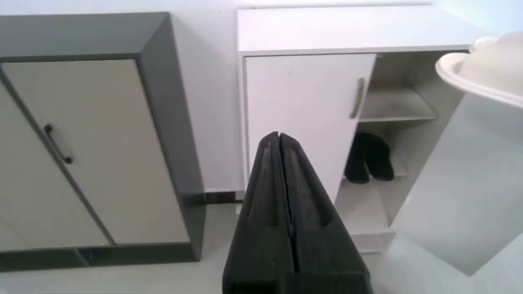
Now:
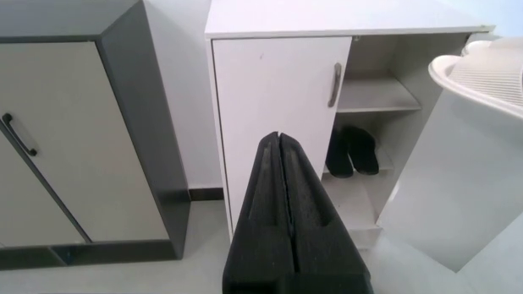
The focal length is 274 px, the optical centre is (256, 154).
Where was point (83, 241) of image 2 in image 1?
[107, 243]
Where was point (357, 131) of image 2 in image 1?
[372, 138]
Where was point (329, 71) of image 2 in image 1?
[353, 85]
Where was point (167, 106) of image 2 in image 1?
[189, 114]
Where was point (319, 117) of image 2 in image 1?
[340, 127]
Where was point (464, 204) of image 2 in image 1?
[478, 211]
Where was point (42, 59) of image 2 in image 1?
[85, 75]
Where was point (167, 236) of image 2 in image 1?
[187, 239]
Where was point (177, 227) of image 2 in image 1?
[195, 230]
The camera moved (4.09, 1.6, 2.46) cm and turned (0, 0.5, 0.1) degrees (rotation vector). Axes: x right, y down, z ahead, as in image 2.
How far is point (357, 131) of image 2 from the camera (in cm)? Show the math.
Match in image 1: (372, 138)
Lens distortion: small
Corrected for the turn = (372, 138) rotated by (0, -0.5, -0.1) degrees = (369, 138)
Shift in x = 369 - 357 = 12 px
Pixels from centre = 369 - 256 = 113 px
Depth = (focal length * move right - pixels from centre * move ahead) / shift = (274 * 4.09 - 113 * 2.46) / 12 = (1120.66 - 277.98) / 12 = 842.68 / 12 = 70.2 cm
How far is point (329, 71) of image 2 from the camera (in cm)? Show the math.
Match in image 1: (353, 85)
Lens distortion: small
Corrected for the turn = (353, 85) rotated by (0, -0.5, -0.1) degrees = (350, 85)
Shift in x = 350 - 329 = 21 px
Pixels from centre = 350 - 256 = 94 px
Depth = (focal length * move right - pixels from centre * move ahead) / shift = (274 * 4.09 - 94 * 2.46) / 21 = (1120.66 - 231.24) / 21 = 889.42 / 21 = 42.4 cm
